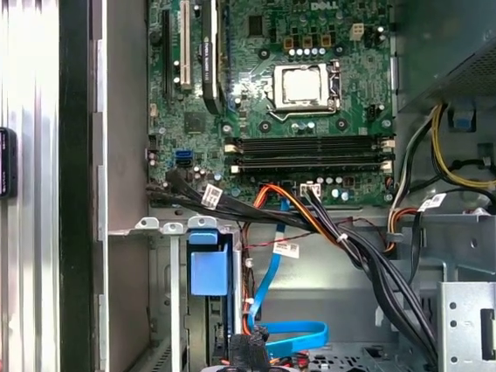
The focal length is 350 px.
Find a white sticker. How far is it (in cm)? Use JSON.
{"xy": [285, 249], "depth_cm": 30.4}
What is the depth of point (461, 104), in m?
0.32
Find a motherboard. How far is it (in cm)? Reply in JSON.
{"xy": [270, 91], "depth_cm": 34.5}
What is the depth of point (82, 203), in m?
0.20
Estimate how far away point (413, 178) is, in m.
0.34
